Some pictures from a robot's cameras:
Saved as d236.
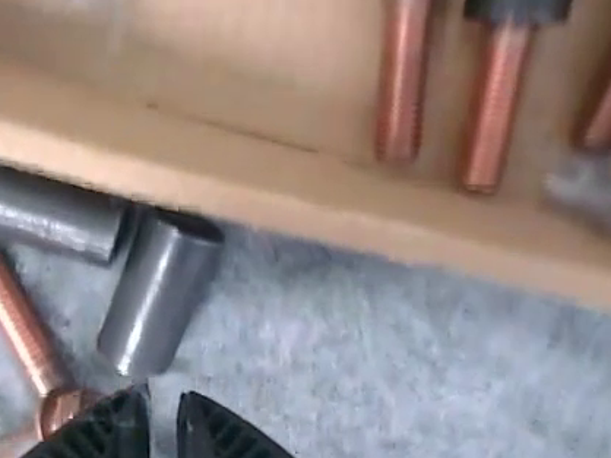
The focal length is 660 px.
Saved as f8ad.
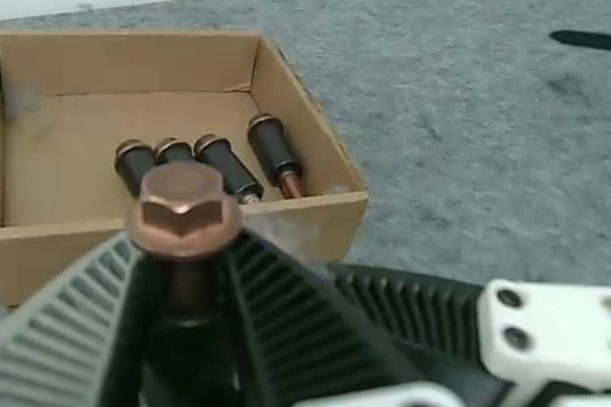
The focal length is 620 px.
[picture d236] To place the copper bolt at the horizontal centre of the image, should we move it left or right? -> left
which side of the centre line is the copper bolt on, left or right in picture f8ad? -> left
